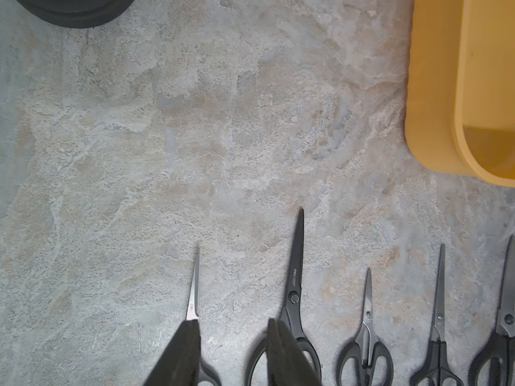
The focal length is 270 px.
**Question:** Is the metal-bladed scissors near (x=364, y=350) rightward of where the gripper currently is? True or false?
**Answer:** True.

**Question:** How far do you have to raise or lower the gripper, in its own frame, to point straight at the metal-bladed scissors near (x=364, y=350) (cm)?
**Answer:** About 17.1 cm down.

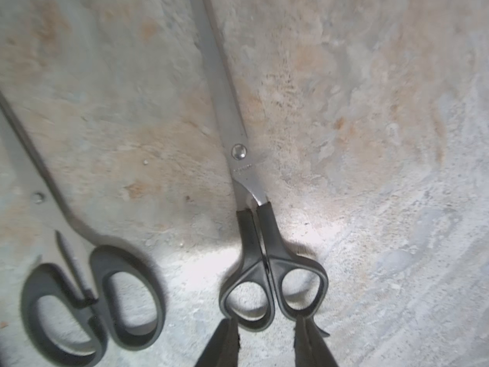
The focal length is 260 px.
**Question:** Is the small black-handled scissors near (x=80, y=285) rightward of where the gripper currently is? True or false?
**Answer:** False.

